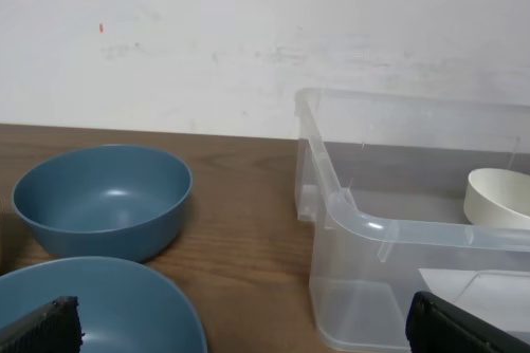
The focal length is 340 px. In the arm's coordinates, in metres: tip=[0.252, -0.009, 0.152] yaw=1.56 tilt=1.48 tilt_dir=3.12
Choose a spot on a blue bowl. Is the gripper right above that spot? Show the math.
Blue bowl: at (108, 316)
Where the gripper would land: below the picture
Error right in the picture: about -0.085 m
Error up in the picture: about 0.110 m
Picture right, in the arm's axes = (cos(yaw), sin(yaw)) = (cos(1.56), sin(1.56)) = (0.011, 1.000)
Picture up, in the arm's axes = (-sin(yaw), cos(yaw)) = (-1.000, 0.011)
Move = error right * picture right + error up * picture up = -0.085 * (0.011, 1.000) + 0.110 * (-1.000, 0.011) = (-0.111, -0.084) m
New position = tip + move = (0.252, -0.009) + (-0.111, -0.084) = (0.141, -0.093) m
Distance to move = sqrt((-0.111)^2 + (-0.084)^2) = 0.139 m
Lined up (within 0.02 m)? 0.139 >= 0.02, so no
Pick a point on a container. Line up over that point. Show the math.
Container: at (371, 228)
Where the gripper would land: below the picture
Error right in the picture: about 0.078 m
Error up in the picture: about 0.087 m
Picture right, in the arm's axes = (cos(yaw), sin(yaw)) = (cos(1.56), sin(1.56)) = (0.011, 1.000)
Picture up, in the arm's axes = (-sin(yaw), cos(yaw)) = (-1.000, 0.011)
Move = error right * picture right + error up * picture up = 0.078 * (0.011, 1.000) + 0.087 * (-1.000, 0.011) = (-0.086, 0.079) m
New position = tip + move = (0.252, -0.009) + (-0.086, 0.079) = (0.166, 0.070) m
Distance to move = sqrt((-0.086)^2 + 0.079^2) = 0.117 m
Lined up to begin with (within 0.02 m)? 0.117 >= 0.02, so no
